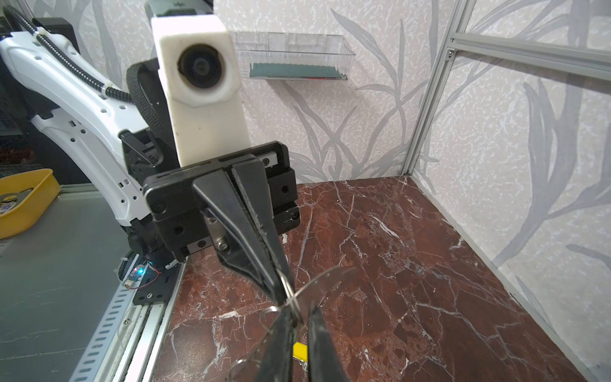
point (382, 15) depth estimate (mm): 555
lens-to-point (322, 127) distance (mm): 712
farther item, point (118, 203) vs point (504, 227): point (504, 227)
